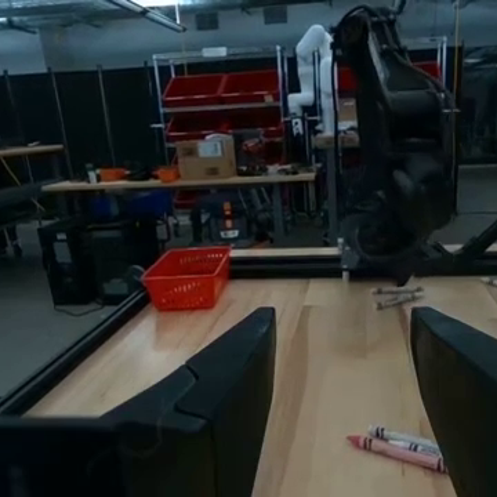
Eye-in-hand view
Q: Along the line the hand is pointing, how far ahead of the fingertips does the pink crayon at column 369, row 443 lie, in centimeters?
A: 20.0
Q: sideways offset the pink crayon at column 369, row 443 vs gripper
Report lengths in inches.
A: right by 1.4
